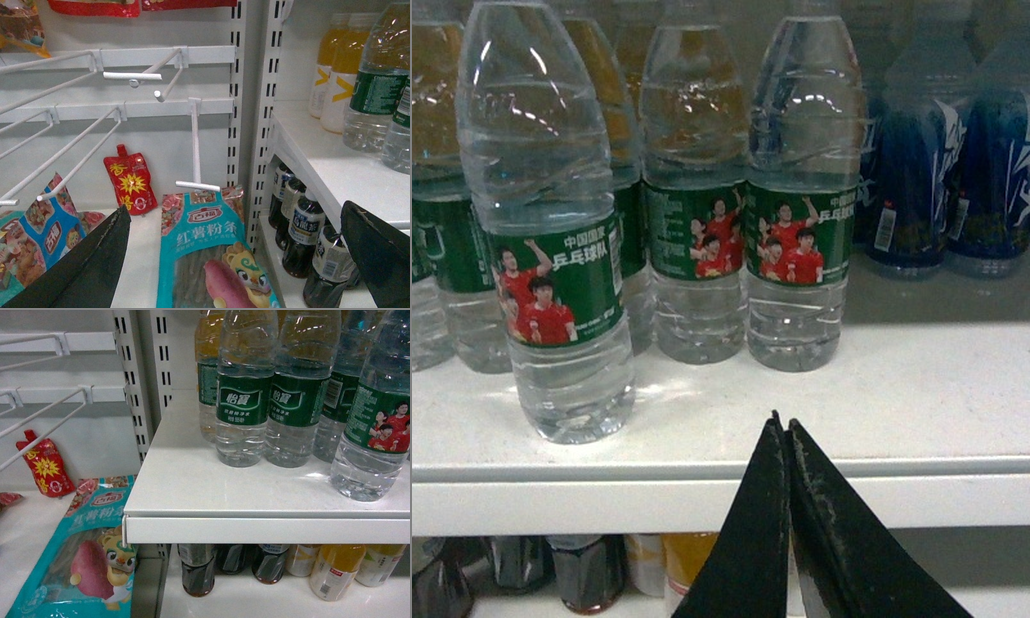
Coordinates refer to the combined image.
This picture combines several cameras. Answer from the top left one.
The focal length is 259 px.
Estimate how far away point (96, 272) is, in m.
0.074
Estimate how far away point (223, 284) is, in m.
0.410
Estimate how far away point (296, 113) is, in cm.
54.2
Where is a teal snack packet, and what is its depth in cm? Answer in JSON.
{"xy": [211, 257], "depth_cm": 45.7}
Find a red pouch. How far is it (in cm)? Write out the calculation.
Location: (131, 180)
Endpoints: (113, 185), (149, 172)
Apparent size = √((149 - 113)² + (185 - 172)²) = 38 px
Real size ≈ 9.0 cm
Depth = focal length · real size / apparent size = 259 · 9.0 / 38 = 61.3 cm
